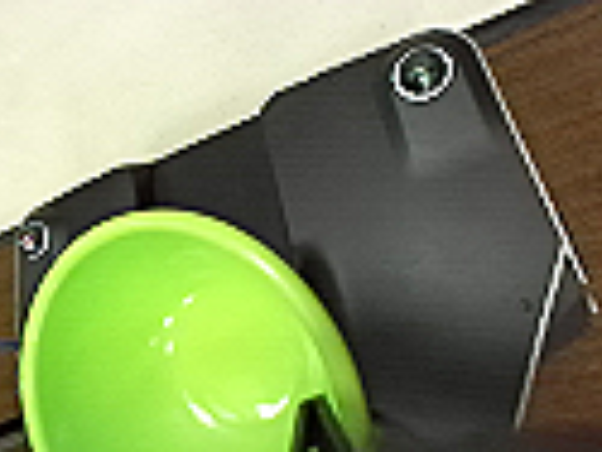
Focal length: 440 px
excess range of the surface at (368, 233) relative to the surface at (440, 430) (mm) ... 64
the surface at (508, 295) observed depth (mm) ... 375
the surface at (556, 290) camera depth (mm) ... 367
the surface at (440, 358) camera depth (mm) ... 383
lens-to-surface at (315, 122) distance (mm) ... 470
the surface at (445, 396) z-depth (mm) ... 375
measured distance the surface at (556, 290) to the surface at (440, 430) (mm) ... 147
